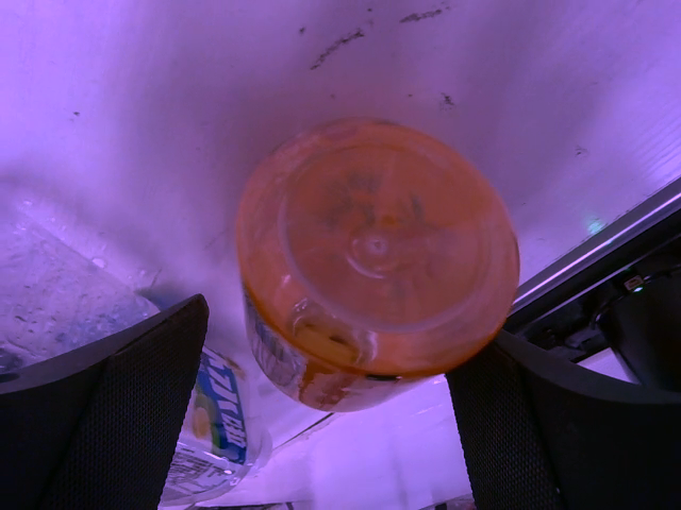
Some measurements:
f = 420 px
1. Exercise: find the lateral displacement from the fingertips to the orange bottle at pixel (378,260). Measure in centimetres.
1.4 to the right
